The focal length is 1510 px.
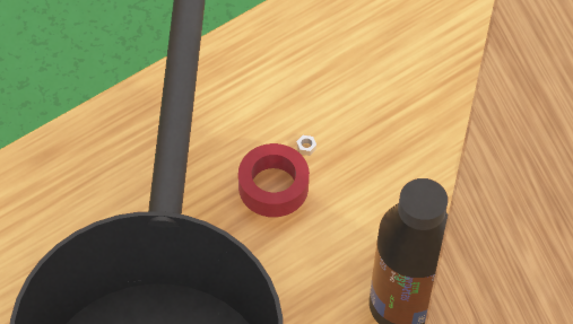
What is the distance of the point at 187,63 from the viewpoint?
1016 mm

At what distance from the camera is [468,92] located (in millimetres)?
1146

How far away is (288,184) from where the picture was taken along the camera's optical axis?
3.606 feet

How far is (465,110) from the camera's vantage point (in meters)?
1.137

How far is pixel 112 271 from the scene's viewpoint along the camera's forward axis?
102.3 centimetres

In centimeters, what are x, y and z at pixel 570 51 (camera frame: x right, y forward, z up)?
(8.8, 46.8, 3.4)

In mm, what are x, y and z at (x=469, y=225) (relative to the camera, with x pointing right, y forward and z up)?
(75, 616, -26)

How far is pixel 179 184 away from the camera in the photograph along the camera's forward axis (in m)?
0.987

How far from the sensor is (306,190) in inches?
42.68

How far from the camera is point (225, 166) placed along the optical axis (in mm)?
1107
